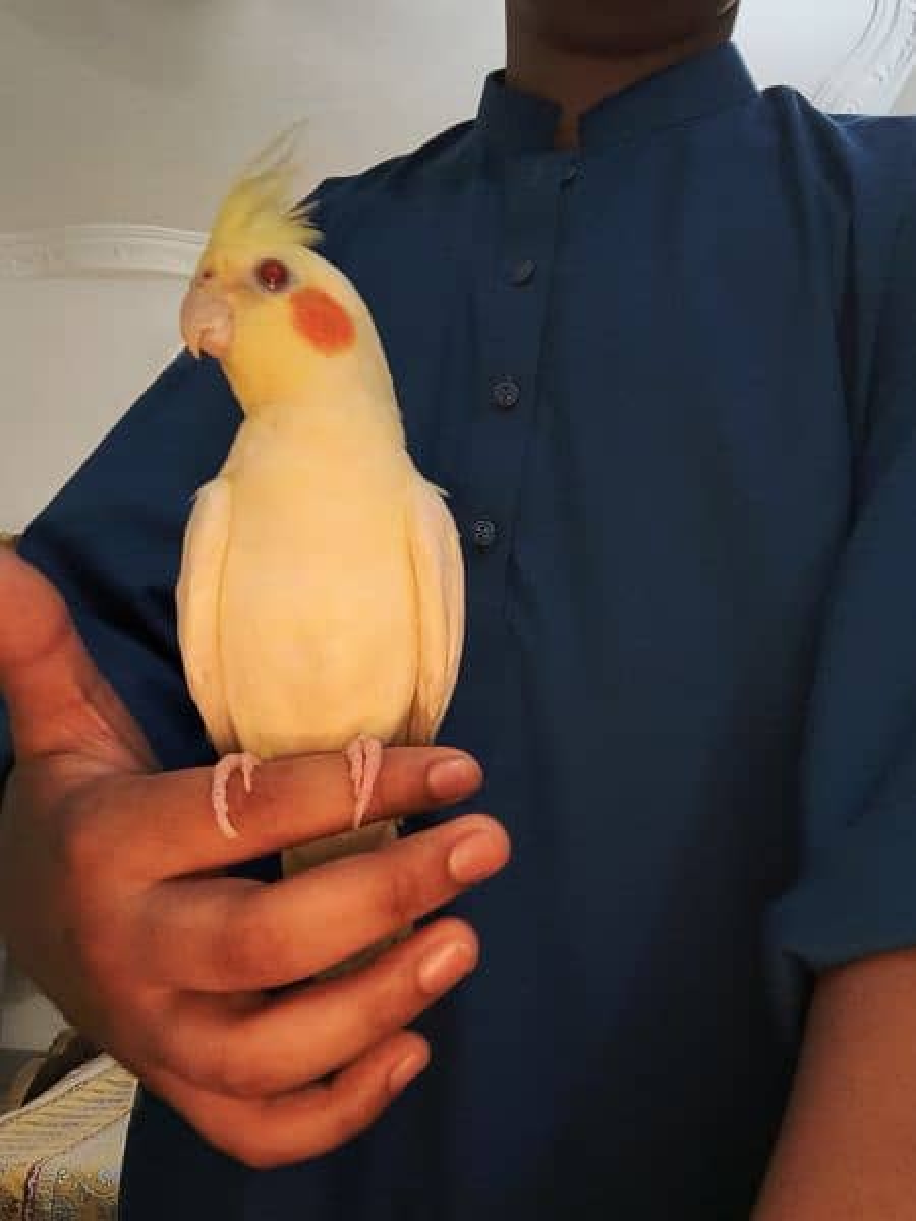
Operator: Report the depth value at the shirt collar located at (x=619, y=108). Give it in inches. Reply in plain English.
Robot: Its depth is about 31.0 inches.
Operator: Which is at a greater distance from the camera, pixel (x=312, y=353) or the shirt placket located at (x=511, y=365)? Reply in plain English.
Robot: That would be the shirt placket located at (x=511, y=365).
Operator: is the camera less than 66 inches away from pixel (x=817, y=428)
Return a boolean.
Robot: true
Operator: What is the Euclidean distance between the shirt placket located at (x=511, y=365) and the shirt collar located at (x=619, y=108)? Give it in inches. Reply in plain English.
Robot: Looks like 5.5 inches.
